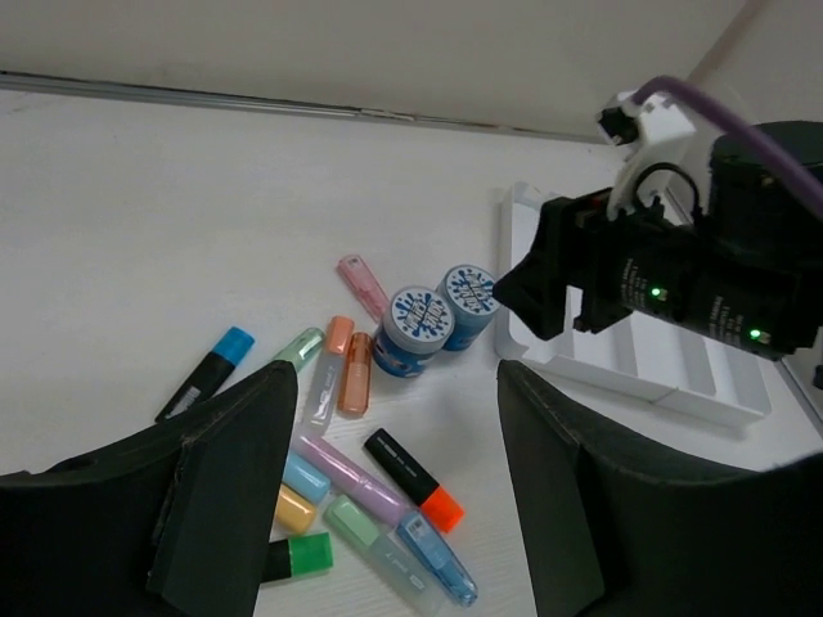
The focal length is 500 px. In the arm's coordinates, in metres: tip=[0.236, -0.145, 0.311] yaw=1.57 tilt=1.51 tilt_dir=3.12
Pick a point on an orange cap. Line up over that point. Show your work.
Orange cap: pixel (441, 508)
Going straight down, the gripper lands at: (292, 549)
Error right in the image ≈ 0.118 m
Error up in the image ≈ 0.039 m
Image right, in the arm's axes = (cos(yaw), sin(yaw)) = (cos(1.57), sin(1.57)) = (0.001, 1.000)
Image up, in the arm's axes = (-sin(yaw), cos(yaw)) = (-1.000, 0.001)
Move = error right * image right + error up * image up = 0.118 * (0.001, 1.000) + 0.039 * (-1.000, 0.001) = (-0.039, 0.118) m
Target = tip + move = (0.236, -0.145) + (-0.039, 0.118) = (0.197, -0.027) m
Distance to move = sqrt((-0.039)^2 + 0.118^2) = 0.124 m
Already lined up (within 0.02 m)? 0.124 >= 0.02, so no
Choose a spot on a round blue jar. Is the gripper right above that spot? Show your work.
Round blue jar: pixel (416, 327)
Going straight down, the gripper lands at: (292, 549)
Error right in the image ≈ 0.077 m
Error up in the image ≈ 0.176 m
Image right, in the arm's axes = (cos(yaw), sin(yaw)) = (cos(1.57), sin(1.57)) = (0.001, 1.000)
Image up, in the arm's axes = (-sin(yaw), cos(yaw)) = (-1.000, 0.001)
Move = error right * image right + error up * image up = 0.077 * (0.001, 1.000) + 0.176 * (-1.000, 0.001) = (-0.176, 0.077) m
Target = tip + move = (0.236, -0.145) + (-0.176, 0.077) = (0.060, -0.068) m
Distance to move = sqrt((-0.176)^2 + 0.077^2) = 0.192 m
Lined up (within 0.02 m)? 0.192 >= 0.02, so no
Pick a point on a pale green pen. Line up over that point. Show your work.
Pale green pen: pixel (304, 347)
Going straight down, the gripper lands at: (292, 549)
Error right in the image ≈ -0.013 m (measured in the arm's xy plane; from this camera angle, the point appears right of the landing spot)
Error up in the image ≈ 0.173 m
Image right, in the arm's axes = (cos(yaw), sin(yaw)) = (cos(1.57), sin(1.57)) = (0.001, 1.000)
Image up, in the arm's axes = (-sin(yaw), cos(yaw)) = (-1.000, 0.001)
Move = error right * image right + error up * image up = -0.013 * (0.001, 1.000) + 0.173 * (-1.000, 0.001) = (-0.173, -0.013) m
Target = tip + move = (0.236, -0.145) + (-0.173, -0.013) = (0.063, -0.158) m
Distance to move = sqrt((-0.173)^2 + (-0.013)^2) = 0.173 m
Already lined up (within 0.02 m)? 0.173 >= 0.02, so no
